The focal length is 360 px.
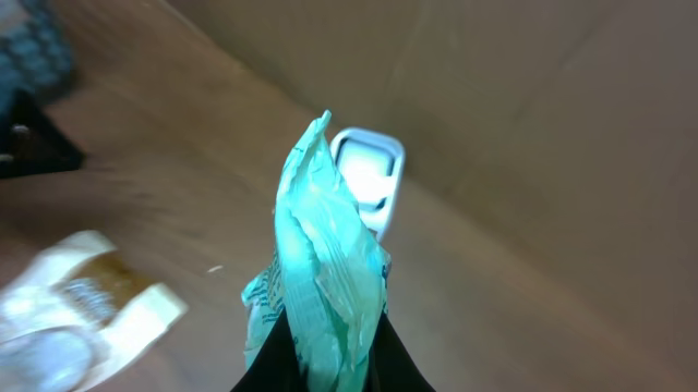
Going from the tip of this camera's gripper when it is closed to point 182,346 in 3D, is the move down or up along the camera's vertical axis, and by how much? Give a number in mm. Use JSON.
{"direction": "down", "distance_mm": 126}

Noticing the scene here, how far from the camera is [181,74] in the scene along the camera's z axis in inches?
22.12

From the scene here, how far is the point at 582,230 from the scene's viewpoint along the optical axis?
0.409 m

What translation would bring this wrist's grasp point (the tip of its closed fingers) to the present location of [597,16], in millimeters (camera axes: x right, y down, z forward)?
(194, -172, 175)

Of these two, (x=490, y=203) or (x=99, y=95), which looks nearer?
(x=490, y=203)

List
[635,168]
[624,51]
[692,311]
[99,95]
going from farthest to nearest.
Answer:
[99,95] → [692,311] → [635,168] → [624,51]

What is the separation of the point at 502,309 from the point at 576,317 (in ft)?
0.348

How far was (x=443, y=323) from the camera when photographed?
430mm

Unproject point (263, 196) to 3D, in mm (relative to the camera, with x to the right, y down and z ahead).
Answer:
(-111, 3, 476)

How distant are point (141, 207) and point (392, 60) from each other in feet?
1.170

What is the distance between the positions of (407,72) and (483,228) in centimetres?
24.9

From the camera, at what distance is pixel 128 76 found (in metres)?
0.542

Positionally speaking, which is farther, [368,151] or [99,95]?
[99,95]

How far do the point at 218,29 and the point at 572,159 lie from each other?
55.3 centimetres

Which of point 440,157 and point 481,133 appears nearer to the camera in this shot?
point 481,133

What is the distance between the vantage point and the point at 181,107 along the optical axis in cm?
52.9

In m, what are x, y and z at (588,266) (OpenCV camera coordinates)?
(0.305, 0.091, 0.441)

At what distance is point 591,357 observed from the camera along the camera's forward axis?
0.440 m

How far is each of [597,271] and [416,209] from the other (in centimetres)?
23.7

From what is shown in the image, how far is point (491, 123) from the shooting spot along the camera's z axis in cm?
39.1

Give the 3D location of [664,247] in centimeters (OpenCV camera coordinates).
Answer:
(33.1, 5.5, 36.3)

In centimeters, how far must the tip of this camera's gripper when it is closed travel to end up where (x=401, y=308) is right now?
35.9

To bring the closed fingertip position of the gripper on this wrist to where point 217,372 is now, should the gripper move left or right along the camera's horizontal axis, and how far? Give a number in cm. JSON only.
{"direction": "left", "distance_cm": 13.2}

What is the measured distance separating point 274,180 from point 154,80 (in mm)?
260

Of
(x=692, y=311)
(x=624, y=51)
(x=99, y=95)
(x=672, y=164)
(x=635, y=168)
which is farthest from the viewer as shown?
(x=99, y=95)

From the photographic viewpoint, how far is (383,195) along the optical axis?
422 millimetres

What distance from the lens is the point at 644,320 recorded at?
44.7 centimetres
